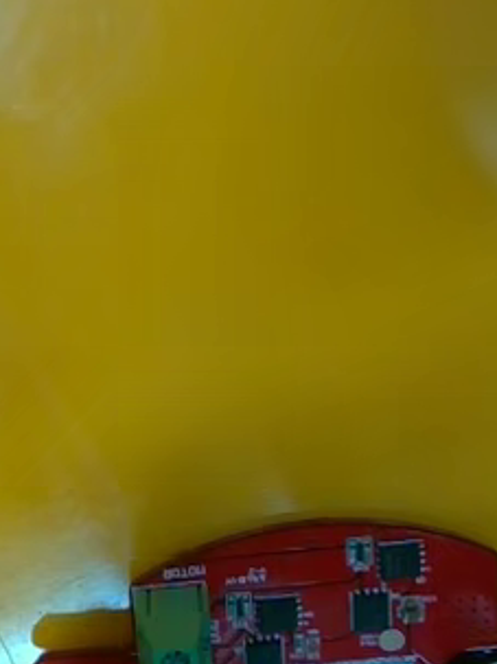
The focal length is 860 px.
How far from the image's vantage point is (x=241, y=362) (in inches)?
4.39

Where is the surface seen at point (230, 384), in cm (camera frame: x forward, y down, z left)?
(11.3, 0.7, 0.2)

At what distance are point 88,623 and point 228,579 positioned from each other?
2.2cm

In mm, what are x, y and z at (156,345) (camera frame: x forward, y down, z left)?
(109, 2, 12)

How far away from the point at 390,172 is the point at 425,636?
6.9 cm

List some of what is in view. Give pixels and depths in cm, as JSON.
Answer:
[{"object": "round red circuit board", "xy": [290, 621], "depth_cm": 12.4}]

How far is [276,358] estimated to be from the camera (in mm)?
112

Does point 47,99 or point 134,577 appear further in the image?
point 134,577

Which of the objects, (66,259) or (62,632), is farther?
(62,632)

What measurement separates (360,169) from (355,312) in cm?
1.8

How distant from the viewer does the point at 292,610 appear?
12.4 centimetres

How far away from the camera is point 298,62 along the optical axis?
0.10 meters

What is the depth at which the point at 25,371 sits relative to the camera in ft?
0.36

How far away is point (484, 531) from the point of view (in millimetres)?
127

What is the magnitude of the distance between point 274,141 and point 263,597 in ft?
0.21

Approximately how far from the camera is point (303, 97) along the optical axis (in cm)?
9.9

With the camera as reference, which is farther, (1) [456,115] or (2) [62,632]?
(2) [62,632]

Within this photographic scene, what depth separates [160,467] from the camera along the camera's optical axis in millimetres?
117
